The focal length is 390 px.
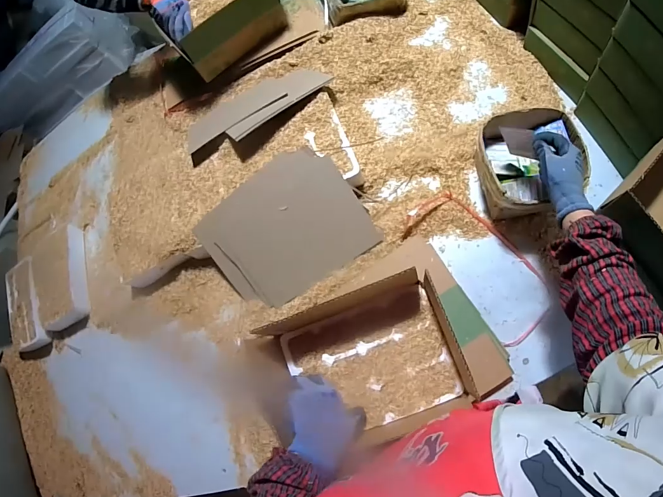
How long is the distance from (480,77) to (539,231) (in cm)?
37.3

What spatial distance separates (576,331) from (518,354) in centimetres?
23.8

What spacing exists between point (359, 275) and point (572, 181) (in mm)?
394

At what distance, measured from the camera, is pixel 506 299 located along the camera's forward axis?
2.113 ft

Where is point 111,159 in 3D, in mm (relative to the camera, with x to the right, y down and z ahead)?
(-647, -243, 975)

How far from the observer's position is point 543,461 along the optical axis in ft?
0.72

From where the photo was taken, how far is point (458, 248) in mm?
687

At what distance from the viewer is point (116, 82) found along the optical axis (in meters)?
1.04

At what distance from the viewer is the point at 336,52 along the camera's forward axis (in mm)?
802

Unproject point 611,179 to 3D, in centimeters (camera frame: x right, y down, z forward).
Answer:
(55.5, -13.9, 62.5)

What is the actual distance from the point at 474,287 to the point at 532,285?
0.11 m

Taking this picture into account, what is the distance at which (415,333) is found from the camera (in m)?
0.56

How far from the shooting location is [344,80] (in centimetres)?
79.7

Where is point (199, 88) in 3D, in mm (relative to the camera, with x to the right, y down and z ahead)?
(-354, -399, 904)

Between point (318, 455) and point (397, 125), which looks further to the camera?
point (397, 125)

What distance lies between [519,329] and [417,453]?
1.244ft

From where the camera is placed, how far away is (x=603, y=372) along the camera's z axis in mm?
306

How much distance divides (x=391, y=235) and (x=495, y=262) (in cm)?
19.8

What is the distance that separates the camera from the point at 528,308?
0.63 metres
